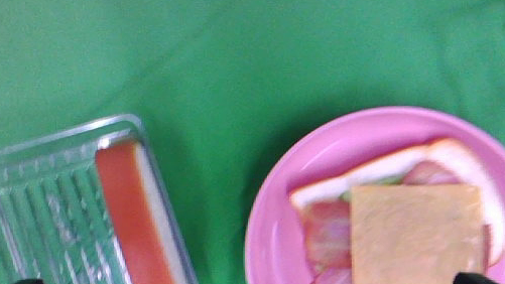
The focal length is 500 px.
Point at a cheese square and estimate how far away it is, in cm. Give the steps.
Location: (417, 235)
Edge pixels: (352, 245), (484, 243)
Apparent span = √((484 - 352)² + (245 - 243)²) = 132 px
Physical span ≈ 8.8 cm
Depth = focal length × physical span / apparent span = 500 × 8.8 / 132 = 33.3 cm
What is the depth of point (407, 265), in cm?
33.3
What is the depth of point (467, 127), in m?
0.34
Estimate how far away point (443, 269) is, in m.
0.33
